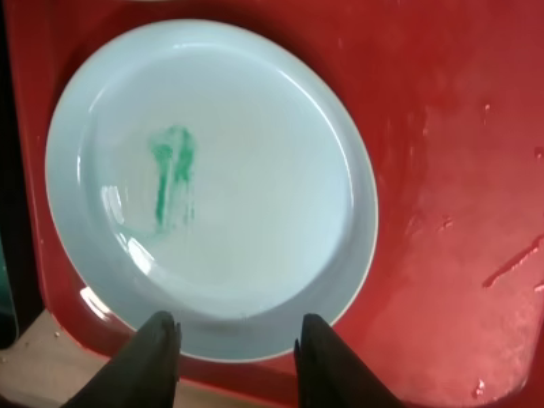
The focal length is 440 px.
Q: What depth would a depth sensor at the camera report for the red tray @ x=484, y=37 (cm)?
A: 18.7 cm
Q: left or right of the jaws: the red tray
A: Right
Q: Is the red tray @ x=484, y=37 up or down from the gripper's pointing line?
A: Up
